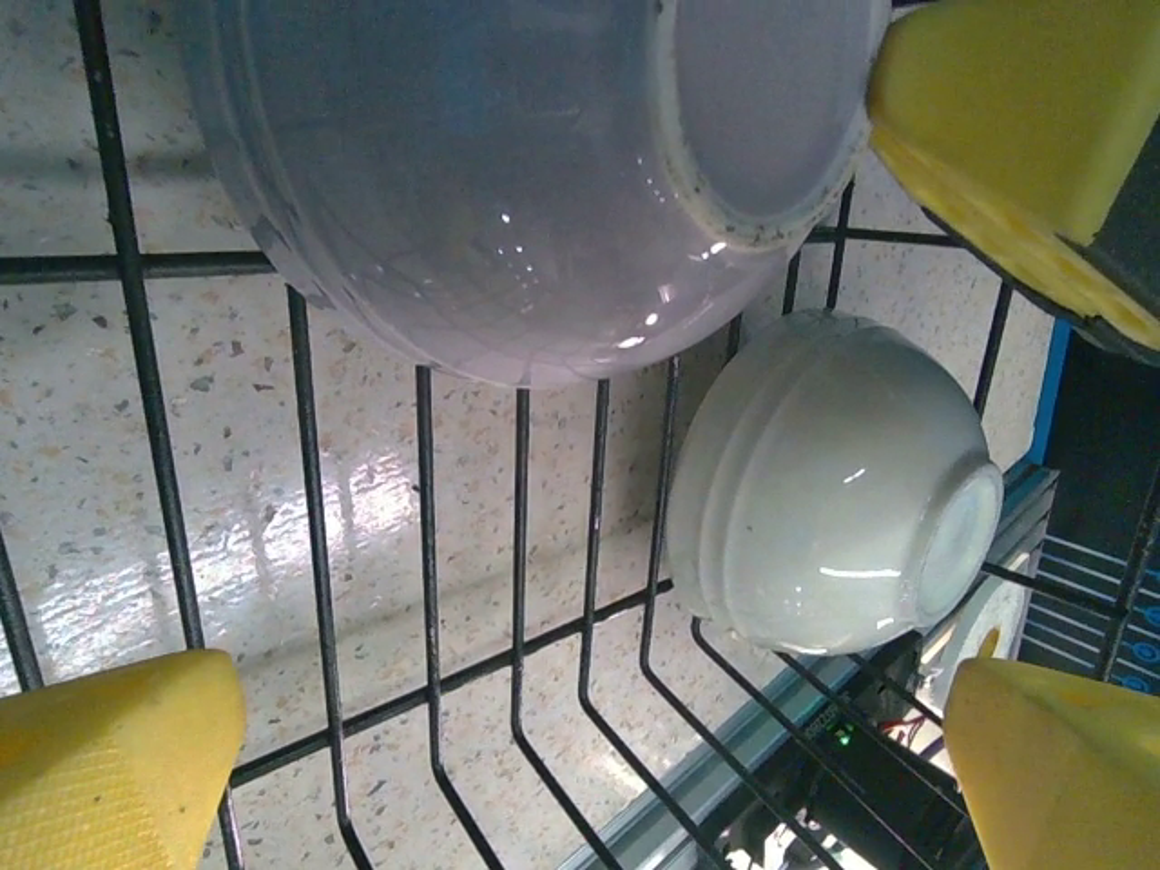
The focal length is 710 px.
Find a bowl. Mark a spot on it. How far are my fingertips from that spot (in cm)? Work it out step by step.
Where the fingertips would meet: at (589, 693), depth ≈ 9.3 cm
Bowl: at (843, 502), depth ≈ 18.9 cm
Ahead = object depth - fingertip depth = 18.9 - 9.3 = 9.6 cm
Right of the fingertips ≈ 6.9 cm
Down from the fingertips ≈ -1.6 cm
Distance = √(ahead² + right² + down²) = √(9.6² + 6.9² + (-1.6)²) = 11.9 cm
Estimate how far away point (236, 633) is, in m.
0.16
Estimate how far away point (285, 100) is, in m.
0.09
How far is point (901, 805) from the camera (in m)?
0.34
